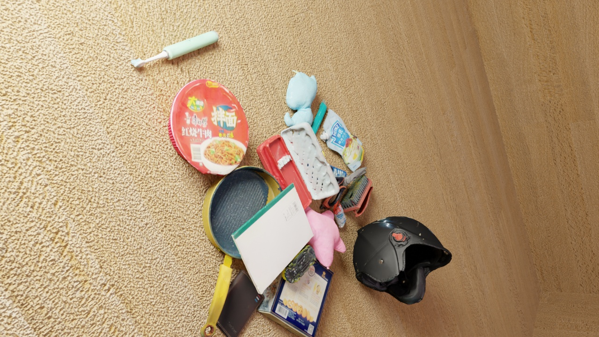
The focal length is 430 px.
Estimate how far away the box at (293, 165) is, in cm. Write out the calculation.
Edge pixels: (285, 128), (321, 199)
Actual size ~ 19.2 cm
Size in the image = sqrt((321 - 285)**2 + (199 - 128)**2) = 80 px
Depth = focal length * actual size / size in the image = 430 * 19.2 / 80 = 103.2 cm
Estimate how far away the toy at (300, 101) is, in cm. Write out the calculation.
Edge pixels: (301, 72), (294, 125)
Actual size ~ 14.2 cm
Size in the image = sqrt((301 - 294)**2 + (125 - 72)**2) = 53 px
Depth = focal length * actual size / size in the image = 430 * 14.2 / 53 = 115.2 cm
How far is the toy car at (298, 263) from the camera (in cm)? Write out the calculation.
Edge pixels: (313, 249), (284, 279)
Actual size ~ 9.8 cm
Size in the image = sqrt((313 - 284)**2 + (279 - 249)**2) = 42 px
Depth = focal length * actual size / size in the image = 430 * 9.8 / 42 = 100.3 cm
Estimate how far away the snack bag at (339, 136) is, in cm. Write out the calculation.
Edge pixels: (324, 120), (361, 163)
Actual size ~ 16.8 cm
Size in the image = sqrt((361 - 324)**2 + (163 - 120)**2) = 57 px
Depth = focal length * actual size / size in the image = 430 * 16.8 / 57 = 126.7 cm
